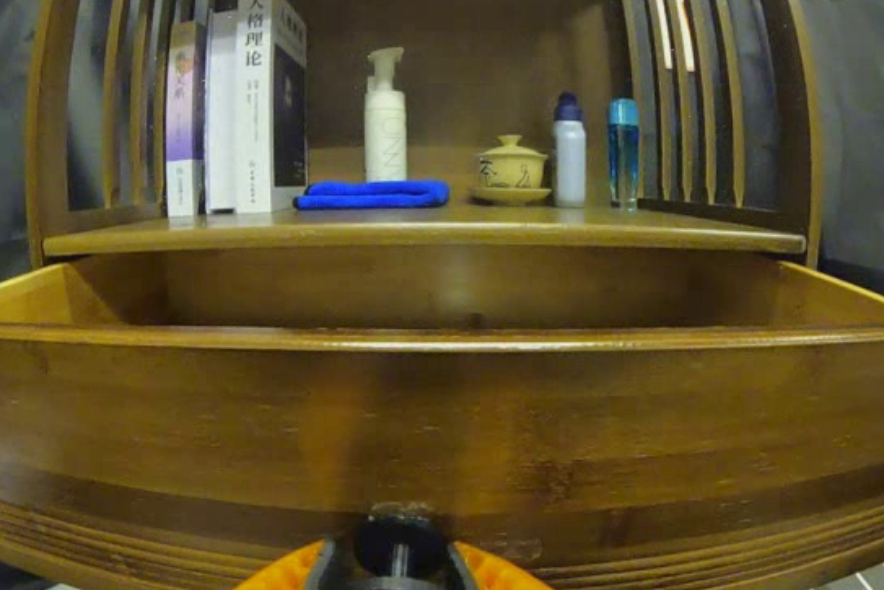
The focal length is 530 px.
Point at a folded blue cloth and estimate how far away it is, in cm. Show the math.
Position in the image: (370, 196)
Opposite edges: (298, 196), (448, 193)
Size in pixels = sqrt((448 - 298)^2 + (196 - 193)^2) = 150 px
Real size ≈ 14.4 cm
Distance = focal length * real size / size in pixels = 530 * 14.4 / 150 = 50.9 cm
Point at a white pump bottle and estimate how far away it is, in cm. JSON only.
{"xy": [386, 118], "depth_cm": 51.3}
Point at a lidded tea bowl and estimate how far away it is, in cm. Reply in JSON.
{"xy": [512, 168], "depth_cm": 51.2}
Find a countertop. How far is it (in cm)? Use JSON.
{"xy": [425, 230], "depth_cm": 29.8}
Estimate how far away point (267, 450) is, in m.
0.143
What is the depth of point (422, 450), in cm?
13.8
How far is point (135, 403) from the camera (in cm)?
14.2
